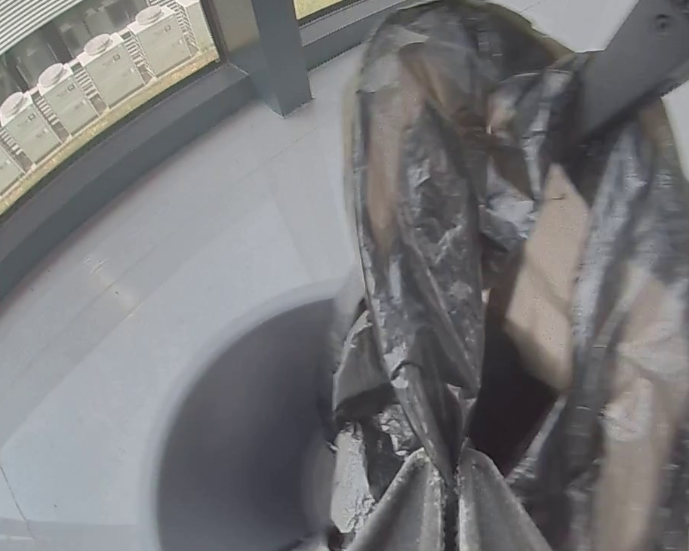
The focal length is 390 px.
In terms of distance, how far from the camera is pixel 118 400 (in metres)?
0.449

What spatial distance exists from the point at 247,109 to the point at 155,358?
16.68 inches

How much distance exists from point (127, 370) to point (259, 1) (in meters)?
0.492

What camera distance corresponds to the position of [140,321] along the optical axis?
0.491m

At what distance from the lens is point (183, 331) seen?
0.477 meters

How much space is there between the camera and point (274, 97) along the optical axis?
23.60 inches

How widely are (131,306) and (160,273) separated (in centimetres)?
5.7

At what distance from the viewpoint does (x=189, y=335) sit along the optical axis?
1.557 feet

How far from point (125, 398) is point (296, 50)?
524 millimetres

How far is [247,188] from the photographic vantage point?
56.5cm

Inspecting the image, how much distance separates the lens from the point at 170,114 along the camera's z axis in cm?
59.5

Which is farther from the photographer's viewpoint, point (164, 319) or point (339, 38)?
point (339, 38)

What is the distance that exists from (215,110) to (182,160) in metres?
0.098

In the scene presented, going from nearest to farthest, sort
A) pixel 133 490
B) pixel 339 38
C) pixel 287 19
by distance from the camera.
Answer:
pixel 133 490 → pixel 287 19 → pixel 339 38

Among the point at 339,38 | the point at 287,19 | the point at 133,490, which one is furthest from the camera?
the point at 339,38

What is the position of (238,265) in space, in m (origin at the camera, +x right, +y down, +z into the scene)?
(-0.136, -0.012, 0.509)

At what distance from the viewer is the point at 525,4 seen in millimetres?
757

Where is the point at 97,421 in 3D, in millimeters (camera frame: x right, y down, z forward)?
(-304, 175, 440)

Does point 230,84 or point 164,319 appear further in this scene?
point 230,84

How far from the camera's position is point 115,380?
460 millimetres

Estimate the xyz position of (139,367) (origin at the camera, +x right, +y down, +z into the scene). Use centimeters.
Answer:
(-25.3, 11.1, 46.4)

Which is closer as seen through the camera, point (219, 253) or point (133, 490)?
point (133, 490)

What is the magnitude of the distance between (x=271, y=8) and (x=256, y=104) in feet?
0.631
